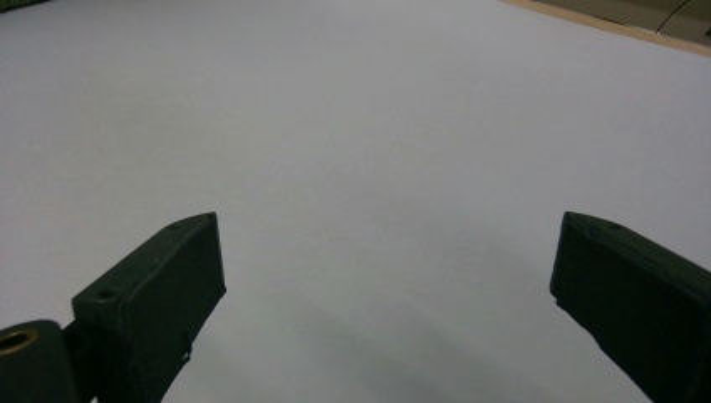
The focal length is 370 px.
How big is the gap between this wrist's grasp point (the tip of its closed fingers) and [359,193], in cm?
6.4

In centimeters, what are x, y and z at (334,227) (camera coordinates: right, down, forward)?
(-0.9, 1.2, 16.1)

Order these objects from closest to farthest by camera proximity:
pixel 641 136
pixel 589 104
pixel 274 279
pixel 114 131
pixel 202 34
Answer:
pixel 274 279 → pixel 114 131 → pixel 641 136 → pixel 589 104 → pixel 202 34

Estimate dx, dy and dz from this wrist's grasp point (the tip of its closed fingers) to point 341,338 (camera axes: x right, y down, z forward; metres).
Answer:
(-0.014, 0.041, 0.015)

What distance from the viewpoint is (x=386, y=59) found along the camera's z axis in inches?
10.46

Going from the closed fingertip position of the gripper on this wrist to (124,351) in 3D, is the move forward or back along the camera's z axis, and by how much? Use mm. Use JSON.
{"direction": "back", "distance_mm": 56}

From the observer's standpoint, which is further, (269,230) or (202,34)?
(202,34)

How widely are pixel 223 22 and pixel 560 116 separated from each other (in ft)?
0.859

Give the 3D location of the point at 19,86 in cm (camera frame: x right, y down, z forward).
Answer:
(-20.4, -7.0, 22.0)

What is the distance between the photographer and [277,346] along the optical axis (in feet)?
0.408

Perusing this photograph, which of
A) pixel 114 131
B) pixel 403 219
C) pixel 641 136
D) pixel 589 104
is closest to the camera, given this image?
pixel 403 219

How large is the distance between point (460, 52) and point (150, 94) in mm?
220

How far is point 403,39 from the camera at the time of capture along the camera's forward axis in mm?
290

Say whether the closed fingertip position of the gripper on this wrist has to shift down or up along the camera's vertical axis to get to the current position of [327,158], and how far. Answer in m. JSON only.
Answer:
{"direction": "up", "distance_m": 0.029}

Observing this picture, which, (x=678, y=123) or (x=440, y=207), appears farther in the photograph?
(x=678, y=123)

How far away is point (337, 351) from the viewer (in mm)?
124

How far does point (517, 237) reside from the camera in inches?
6.38

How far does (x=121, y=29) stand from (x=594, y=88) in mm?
352

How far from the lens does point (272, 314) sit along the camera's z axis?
132mm

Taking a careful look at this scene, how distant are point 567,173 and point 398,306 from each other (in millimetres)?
124

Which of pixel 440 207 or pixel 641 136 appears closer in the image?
pixel 440 207

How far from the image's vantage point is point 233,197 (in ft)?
0.555

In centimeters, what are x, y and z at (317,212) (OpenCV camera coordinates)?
(-1.7, 0.5, 16.6)

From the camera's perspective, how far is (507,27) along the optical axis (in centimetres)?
31.7

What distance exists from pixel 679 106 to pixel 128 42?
388 millimetres

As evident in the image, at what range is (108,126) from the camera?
0.199 meters

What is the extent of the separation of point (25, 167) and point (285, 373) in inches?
6.50
